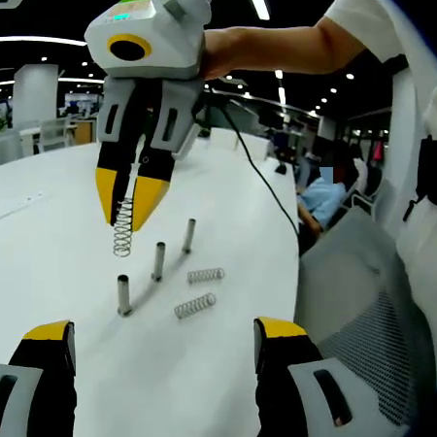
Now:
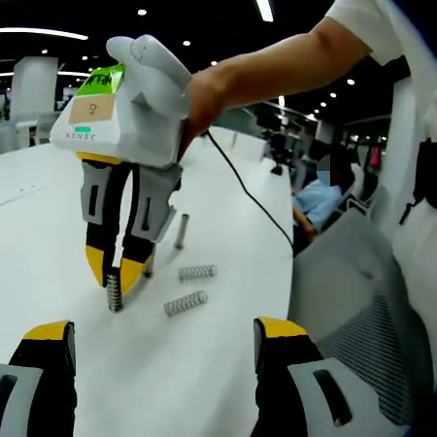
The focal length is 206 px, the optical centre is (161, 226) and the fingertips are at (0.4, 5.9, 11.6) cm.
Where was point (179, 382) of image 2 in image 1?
[188, 383]
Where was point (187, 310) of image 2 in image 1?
[197, 313]
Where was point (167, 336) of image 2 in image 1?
[176, 339]
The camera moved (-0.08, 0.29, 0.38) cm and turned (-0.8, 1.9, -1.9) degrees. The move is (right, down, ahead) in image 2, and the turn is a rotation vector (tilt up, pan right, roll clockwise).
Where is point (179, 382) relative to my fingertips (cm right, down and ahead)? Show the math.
Same point in image 1: (188, 383)
Lens distortion: too large to triangulate
Estimated depth ≈ 15.5 cm
Right of the camera ≈ 1.7 cm
Down from the camera ≈ 14.8 cm
Offset = (right, down, depth) − fingertips = (1.7, 14.8, 15.5) − (0.4, 5.9, 11.6) = (1.3, 8.9, 3.9) cm
Between the fingers? no
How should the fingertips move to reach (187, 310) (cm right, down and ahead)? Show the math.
Same point in image 1: (197, 313)
Lens distortion: small
Corrected for the turn = (197, 313) rotated by (0.8, -1.9, 1.9) degrees = (187, 310)
Shift in x = 187 − 187 = 0 px, too small to triangulate
Estimated depth ≈ 23.3 cm
Right of the camera ≈ 3.2 cm
Down from the camera ≈ 10.1 cm
Offset = (right, down, depth) − fingertips = (3.2, 10.1, 23.3) − (0.4, 5.9, 11.6) = (2.8, 4.2, 11.7) cm
Between the fingers? no
